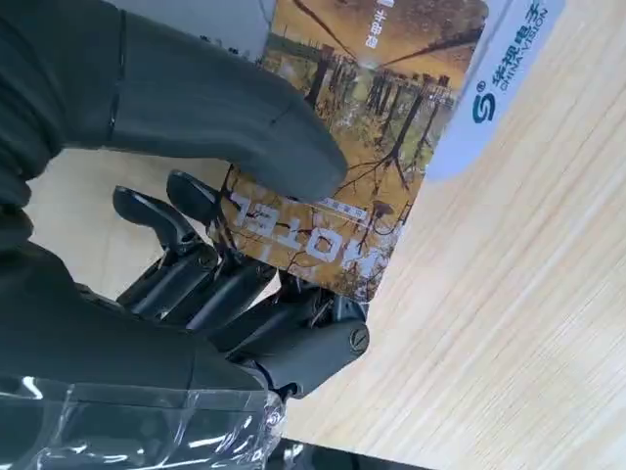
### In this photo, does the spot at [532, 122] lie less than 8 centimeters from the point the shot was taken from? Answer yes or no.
no

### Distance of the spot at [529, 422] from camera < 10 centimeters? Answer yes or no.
no

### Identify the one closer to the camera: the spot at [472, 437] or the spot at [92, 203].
spot at [92, 203]

